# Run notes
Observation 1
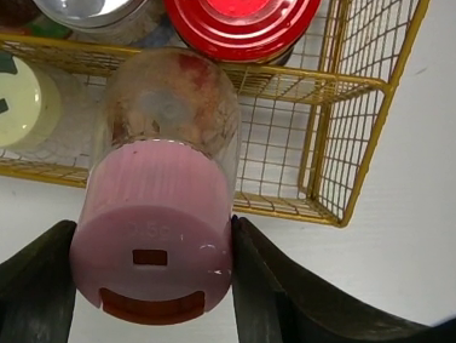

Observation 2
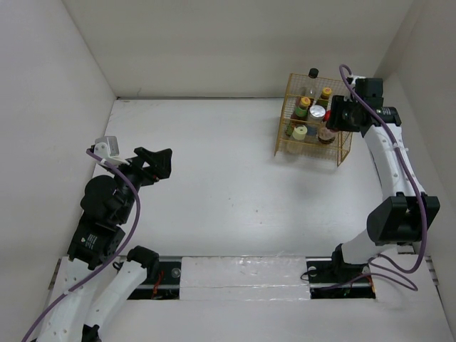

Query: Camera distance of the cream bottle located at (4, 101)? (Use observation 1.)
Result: 22.2 cm
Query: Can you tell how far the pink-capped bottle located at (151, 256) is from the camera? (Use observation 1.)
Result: 12.4 cm
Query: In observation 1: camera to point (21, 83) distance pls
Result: 22.2 cm
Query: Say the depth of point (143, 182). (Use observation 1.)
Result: 12.4 cm
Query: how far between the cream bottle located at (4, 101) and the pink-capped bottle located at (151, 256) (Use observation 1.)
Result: 14.4 cm
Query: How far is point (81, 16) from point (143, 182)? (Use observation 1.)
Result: 9.5 cm
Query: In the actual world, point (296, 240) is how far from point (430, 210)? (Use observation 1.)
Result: 10.4 cm
